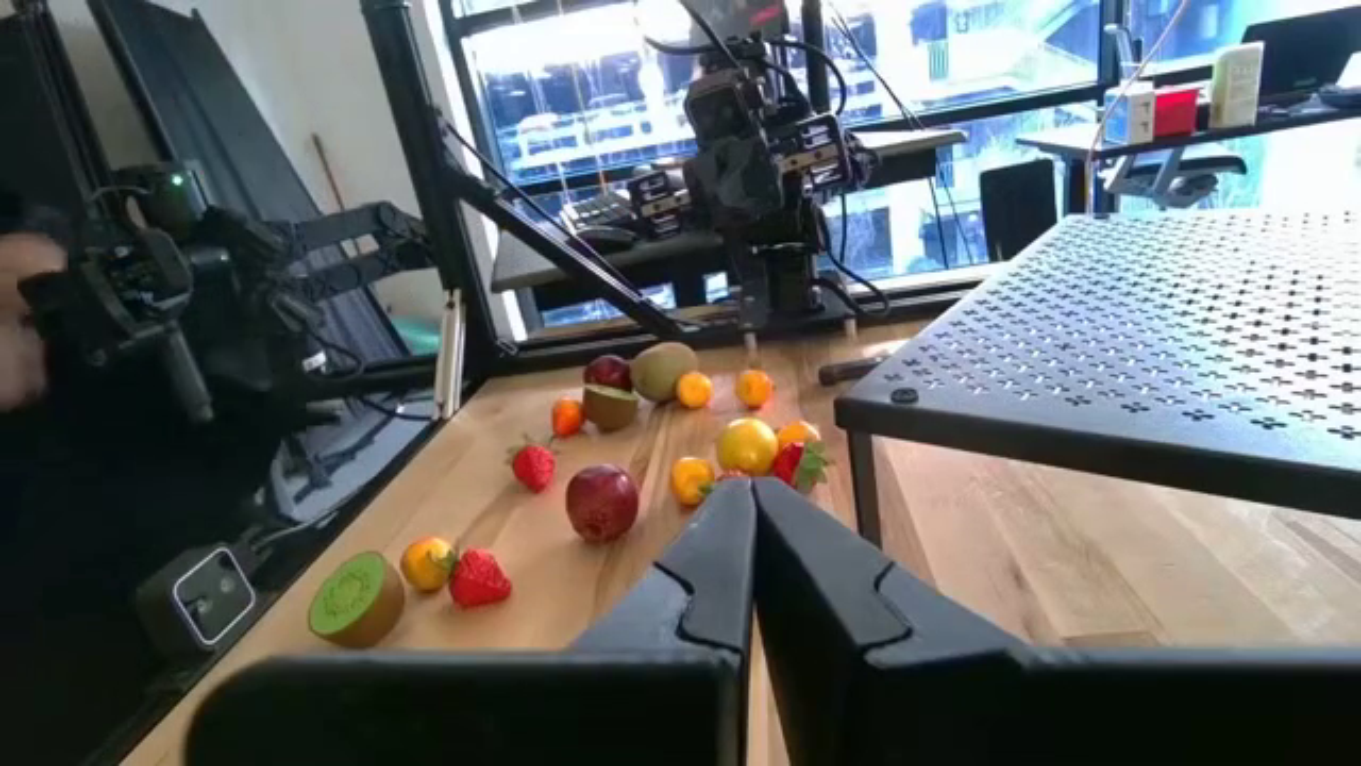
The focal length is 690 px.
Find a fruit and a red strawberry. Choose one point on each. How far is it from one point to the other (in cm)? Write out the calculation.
Fruit: pixel (602, 492), depth: about 42.8 cm
Red strawberry: pixel (479, 584), depth: about 39.3 cm
Offset in the image plane: about 8.1 cm
Depth offset = 42.8 - 39.3 = 3.5 cm
Total distance = sqrt(offset in the image plane^2 + depth offset^2) = sqrt(8.1^2 + 3.5^2) = 8.8 cm
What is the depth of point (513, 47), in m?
3.545
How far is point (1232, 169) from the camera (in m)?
3.070
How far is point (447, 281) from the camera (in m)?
0.758
